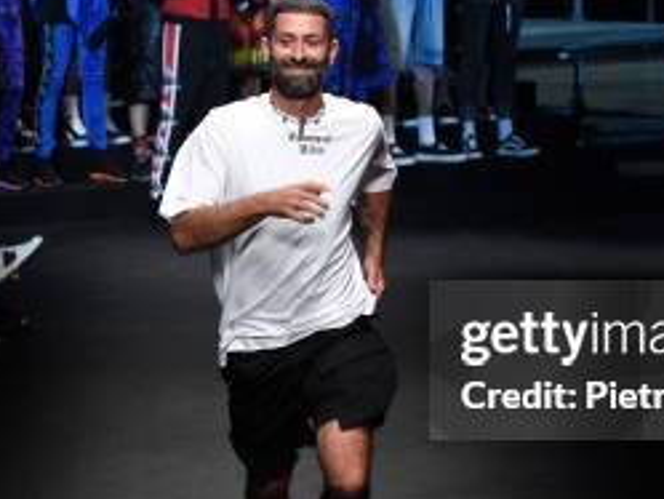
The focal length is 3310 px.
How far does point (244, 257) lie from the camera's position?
27.9ft

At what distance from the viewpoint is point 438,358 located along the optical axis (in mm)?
13270

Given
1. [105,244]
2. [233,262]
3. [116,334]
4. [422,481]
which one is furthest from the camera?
[105,244]

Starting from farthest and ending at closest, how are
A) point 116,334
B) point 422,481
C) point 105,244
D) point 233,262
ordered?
point 105,244 > point 116,334 > point 422,481 > point 233,262

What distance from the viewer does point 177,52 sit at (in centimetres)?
1738

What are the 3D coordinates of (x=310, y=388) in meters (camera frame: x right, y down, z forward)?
(-0.05, 0.36, 8.51)

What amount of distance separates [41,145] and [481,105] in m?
3.14

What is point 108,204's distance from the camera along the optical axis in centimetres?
1755

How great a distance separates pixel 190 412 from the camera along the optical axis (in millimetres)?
12095

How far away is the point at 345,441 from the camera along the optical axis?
8.47m

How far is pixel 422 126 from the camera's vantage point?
18.9m

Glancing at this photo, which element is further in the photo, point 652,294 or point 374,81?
point 374,81

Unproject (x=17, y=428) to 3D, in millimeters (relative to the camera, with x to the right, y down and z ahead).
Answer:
(-1115, 633, 11743)

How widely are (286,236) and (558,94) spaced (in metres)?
15.1

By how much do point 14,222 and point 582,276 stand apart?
3.24 m

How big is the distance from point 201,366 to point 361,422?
15.3 ft

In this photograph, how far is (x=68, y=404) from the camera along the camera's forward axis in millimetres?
12244

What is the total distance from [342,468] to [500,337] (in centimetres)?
530

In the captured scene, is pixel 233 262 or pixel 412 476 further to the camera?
pixel 412 476

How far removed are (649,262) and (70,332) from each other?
10.7 ft

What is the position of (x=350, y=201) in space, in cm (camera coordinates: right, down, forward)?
(5, -12, 859)

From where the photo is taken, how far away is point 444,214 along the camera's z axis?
1795 centimetres

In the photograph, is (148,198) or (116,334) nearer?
(116,334)
